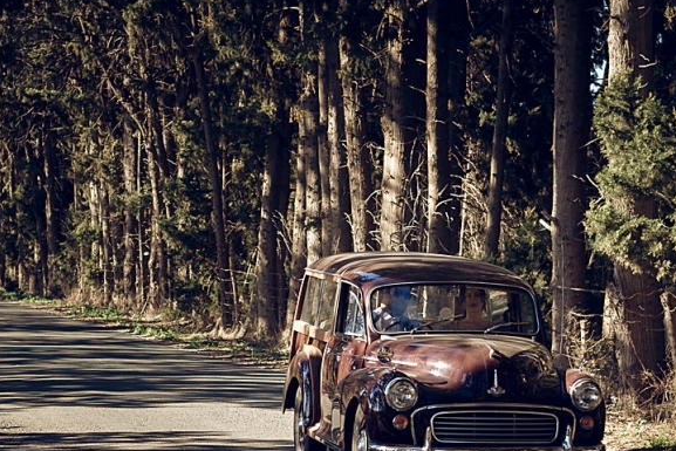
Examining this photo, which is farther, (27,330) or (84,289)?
(84,289)

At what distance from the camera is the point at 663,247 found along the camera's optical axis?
1856 centimetres

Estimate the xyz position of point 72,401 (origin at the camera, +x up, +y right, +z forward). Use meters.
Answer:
(-2.47, -3.74, 22.82)

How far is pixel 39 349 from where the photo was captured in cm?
3518

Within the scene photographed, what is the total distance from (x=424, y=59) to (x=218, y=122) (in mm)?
11517

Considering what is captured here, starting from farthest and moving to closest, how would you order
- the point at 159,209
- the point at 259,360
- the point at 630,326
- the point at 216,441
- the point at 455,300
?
the point at 159,209
the point at 259,360
the point at 630,326
the point at 216,441
the point at 455,300

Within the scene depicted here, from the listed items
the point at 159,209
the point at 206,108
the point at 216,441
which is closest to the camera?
the point at 216,441

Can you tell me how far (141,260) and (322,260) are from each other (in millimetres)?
40177

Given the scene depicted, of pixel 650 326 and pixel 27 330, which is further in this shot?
pixel 27 330

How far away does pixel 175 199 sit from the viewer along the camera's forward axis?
4691cm

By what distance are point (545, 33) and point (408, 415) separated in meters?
14.8

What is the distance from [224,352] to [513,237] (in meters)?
7.84

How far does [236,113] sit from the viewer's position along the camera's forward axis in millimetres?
40639

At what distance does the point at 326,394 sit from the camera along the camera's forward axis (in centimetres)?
1518

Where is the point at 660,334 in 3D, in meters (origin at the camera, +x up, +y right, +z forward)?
(-1.46, 4.32, 21.83)

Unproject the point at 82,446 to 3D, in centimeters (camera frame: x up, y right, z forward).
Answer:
(-239, -276, 1751)

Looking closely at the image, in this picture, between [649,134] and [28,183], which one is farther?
[28,183]

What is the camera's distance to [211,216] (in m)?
47.4

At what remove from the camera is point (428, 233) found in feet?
98.1

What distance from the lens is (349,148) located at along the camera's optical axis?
35847 millimetres

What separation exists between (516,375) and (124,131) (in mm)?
43691

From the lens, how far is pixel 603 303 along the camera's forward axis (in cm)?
2489

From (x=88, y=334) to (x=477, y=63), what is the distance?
15473 mm
